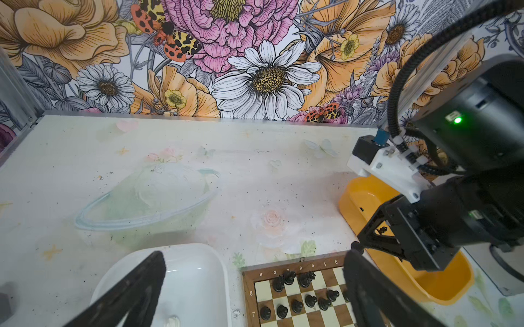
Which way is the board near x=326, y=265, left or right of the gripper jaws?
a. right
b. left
a

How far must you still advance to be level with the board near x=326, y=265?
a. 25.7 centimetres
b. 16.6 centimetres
b

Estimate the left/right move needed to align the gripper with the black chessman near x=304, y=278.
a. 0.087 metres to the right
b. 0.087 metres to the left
a

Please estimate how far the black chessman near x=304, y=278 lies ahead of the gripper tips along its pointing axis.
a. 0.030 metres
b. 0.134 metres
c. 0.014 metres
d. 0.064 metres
b

